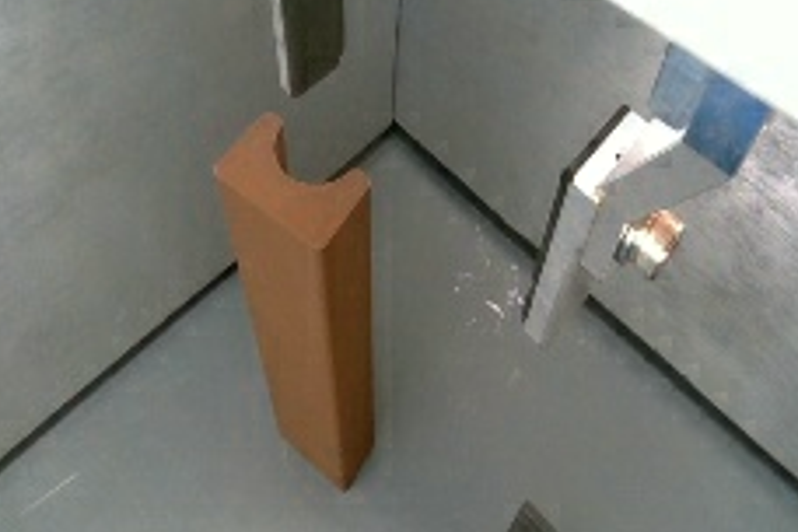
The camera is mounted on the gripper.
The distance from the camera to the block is 17 cm.
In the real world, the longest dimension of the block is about 15 cm.
